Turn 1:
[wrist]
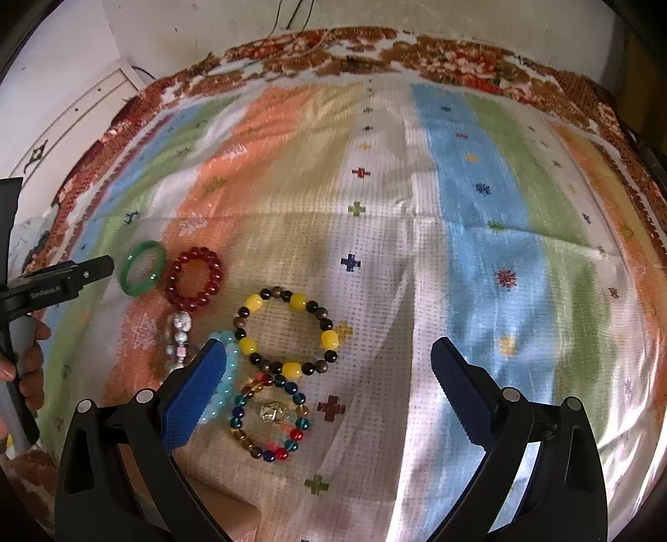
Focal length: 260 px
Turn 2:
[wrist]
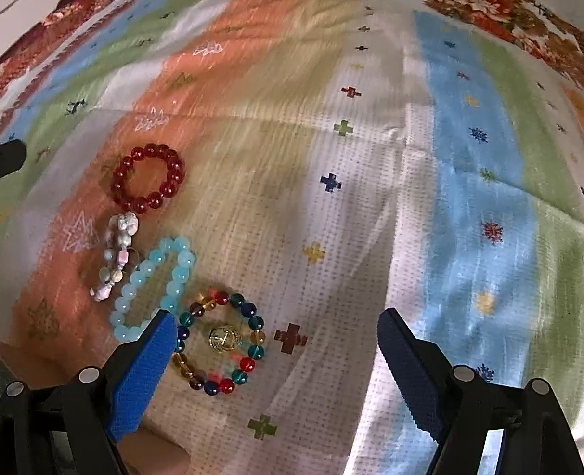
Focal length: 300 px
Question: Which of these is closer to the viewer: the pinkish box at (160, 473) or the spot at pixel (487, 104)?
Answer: the pinkish box at (160, 473)

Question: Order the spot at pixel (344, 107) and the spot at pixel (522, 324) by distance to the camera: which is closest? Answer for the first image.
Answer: the spot at pixel (522, 324)

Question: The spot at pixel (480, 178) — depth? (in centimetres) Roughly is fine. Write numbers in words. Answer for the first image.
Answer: twenty-five centimetres

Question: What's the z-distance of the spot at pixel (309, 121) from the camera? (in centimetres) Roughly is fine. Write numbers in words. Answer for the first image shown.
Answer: thirty-five centimetres

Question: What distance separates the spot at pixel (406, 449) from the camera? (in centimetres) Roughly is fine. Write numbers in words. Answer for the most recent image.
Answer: fourteen centimetres

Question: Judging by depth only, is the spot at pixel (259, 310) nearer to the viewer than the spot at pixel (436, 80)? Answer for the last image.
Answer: yep

